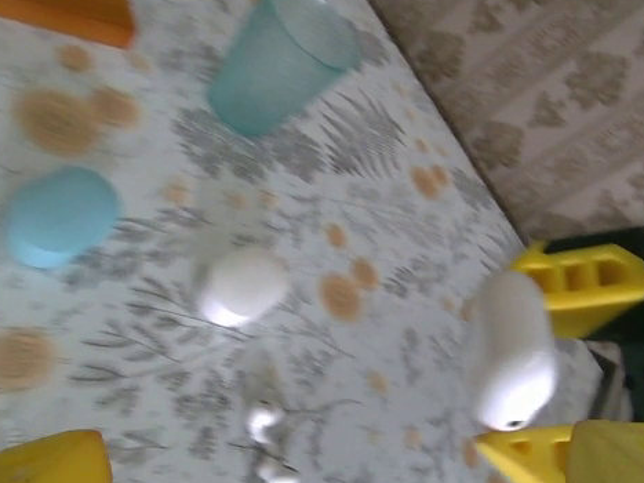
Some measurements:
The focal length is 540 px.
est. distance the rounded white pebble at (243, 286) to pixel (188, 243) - 5.0 cm
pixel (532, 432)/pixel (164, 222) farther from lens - pixel (164, 222)
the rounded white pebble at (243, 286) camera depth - 31.5 cm
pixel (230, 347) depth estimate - 32.1 cm
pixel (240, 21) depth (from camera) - 48.4 cm
